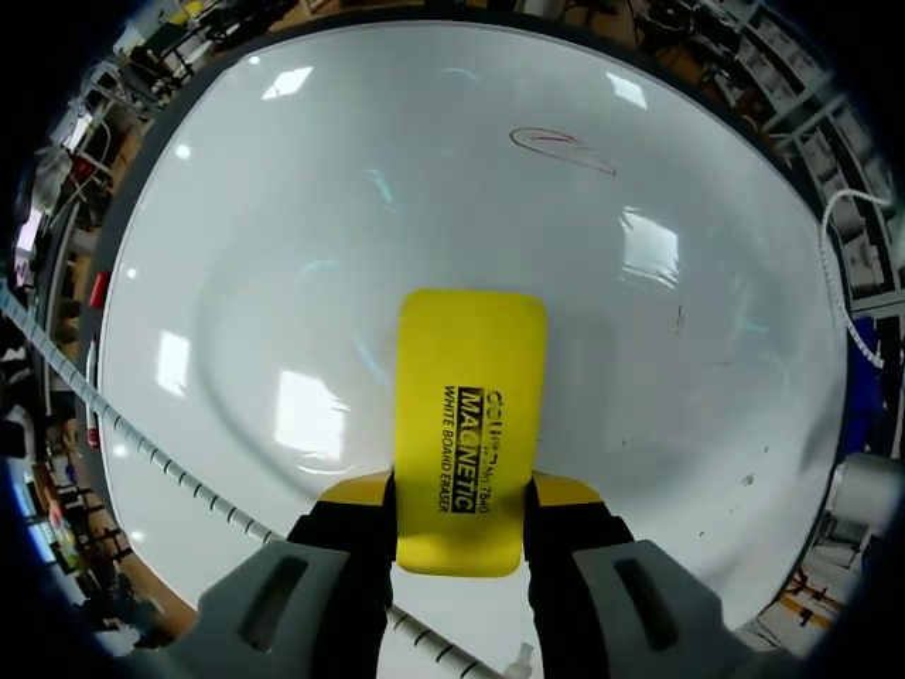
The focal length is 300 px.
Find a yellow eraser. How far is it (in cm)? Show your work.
Pixel: (470, 364)
Edges: (394, 428), (537, 437)
Apparent size = √((537 - 394)² + (437 - 428)²) = 143 px
Actual size ≈ 4.4 cm
Distance from the camera = focal length · actual size / apparent size = 300 · 4.4 / 143 = 9.2 cm
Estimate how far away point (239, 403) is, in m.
0.120
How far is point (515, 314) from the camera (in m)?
0.089
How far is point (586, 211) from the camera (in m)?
0.128
